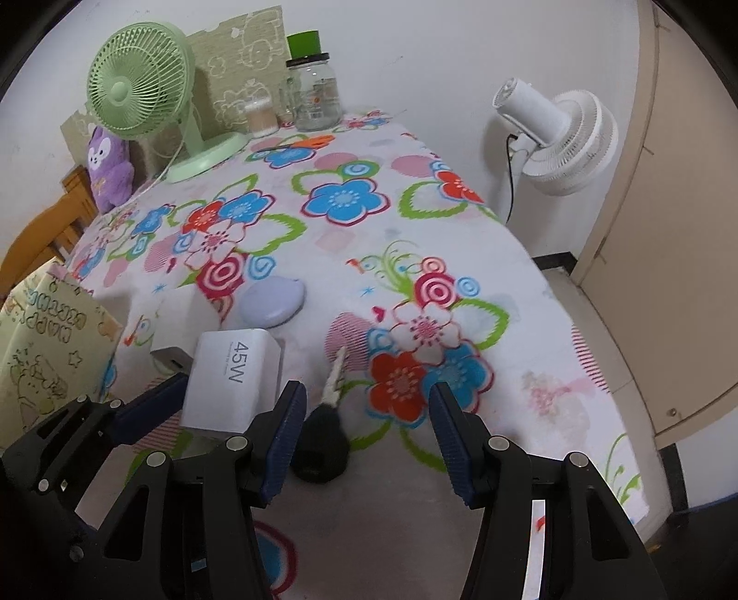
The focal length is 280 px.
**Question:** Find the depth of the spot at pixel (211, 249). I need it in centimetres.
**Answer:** 23.0 cm

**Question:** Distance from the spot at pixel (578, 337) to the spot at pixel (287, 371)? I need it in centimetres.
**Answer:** 18.1 cm

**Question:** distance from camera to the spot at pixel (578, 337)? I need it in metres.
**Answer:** 0.144 m

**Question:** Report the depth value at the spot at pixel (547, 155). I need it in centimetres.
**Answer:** 43.3 cm

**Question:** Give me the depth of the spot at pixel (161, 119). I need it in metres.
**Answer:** 0.267 m

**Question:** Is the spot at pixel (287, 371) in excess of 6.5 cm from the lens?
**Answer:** yes

